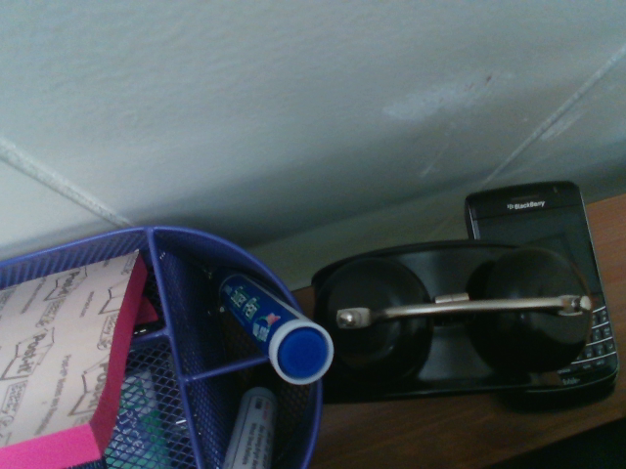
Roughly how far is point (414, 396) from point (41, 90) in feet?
0.505

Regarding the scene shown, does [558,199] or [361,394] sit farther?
[558,199]

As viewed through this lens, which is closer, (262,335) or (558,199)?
(262,335)

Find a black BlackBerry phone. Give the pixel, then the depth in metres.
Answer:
(538,220), 0.302 metres

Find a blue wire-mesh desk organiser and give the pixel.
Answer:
(196,322)

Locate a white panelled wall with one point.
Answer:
[294,107]

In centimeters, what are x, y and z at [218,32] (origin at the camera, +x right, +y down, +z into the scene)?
(-1.8, -3.8, 11.5)

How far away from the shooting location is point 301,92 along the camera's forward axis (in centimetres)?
15.2

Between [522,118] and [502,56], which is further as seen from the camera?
[522,118]

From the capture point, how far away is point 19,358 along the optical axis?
0.179 metres

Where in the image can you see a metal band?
[450, 310]

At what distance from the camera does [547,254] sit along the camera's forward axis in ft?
0.679

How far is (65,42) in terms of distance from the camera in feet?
0.340

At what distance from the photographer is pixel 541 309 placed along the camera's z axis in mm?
185

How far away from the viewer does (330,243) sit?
385 mm

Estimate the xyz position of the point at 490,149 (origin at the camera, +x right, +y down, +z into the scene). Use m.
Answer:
(0.082, -0.037, 0.277)

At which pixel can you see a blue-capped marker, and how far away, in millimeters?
[280,332], 164 millimeters

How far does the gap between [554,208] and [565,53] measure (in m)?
0.133

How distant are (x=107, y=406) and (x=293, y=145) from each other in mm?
93

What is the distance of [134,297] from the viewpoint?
0.209 meters

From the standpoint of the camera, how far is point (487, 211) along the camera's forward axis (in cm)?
30.3

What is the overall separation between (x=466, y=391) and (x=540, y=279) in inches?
1.83
